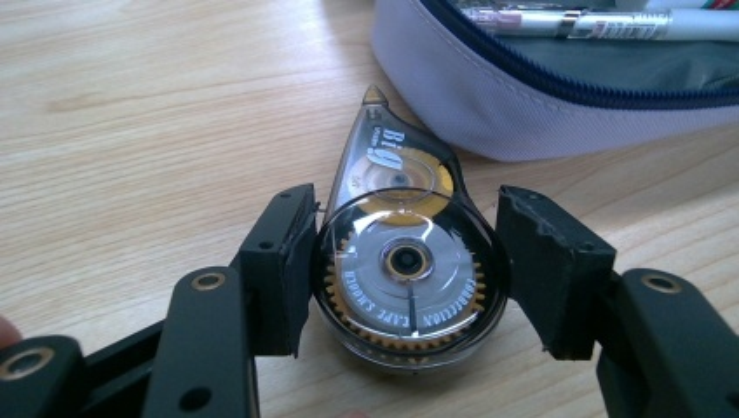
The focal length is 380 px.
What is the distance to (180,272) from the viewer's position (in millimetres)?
119

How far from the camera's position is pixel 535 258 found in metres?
0.080

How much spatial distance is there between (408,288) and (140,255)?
9.1 cm

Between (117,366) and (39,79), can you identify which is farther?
(39,79)

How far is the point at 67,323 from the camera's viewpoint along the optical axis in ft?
0.365

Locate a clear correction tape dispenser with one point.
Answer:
[410, 288]

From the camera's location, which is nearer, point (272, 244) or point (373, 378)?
point (272, 244)

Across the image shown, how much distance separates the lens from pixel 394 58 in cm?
12.8

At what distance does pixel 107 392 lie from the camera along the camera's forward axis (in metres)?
0.057

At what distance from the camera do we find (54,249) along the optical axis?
0.399ft

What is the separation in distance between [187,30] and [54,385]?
16.7 centimetres

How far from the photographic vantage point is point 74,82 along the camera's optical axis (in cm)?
15.6

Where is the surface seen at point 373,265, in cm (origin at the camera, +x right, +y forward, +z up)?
(0.1, 8.6, -1.3)

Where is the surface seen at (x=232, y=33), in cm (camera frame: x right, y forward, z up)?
(-6.2, 17.0, 7.9)

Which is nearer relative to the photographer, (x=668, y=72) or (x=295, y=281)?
(x=295, y=281)

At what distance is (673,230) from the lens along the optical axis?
4.97 inches

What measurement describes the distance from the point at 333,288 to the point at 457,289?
2.8 cm

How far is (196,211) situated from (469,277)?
9.4 cm
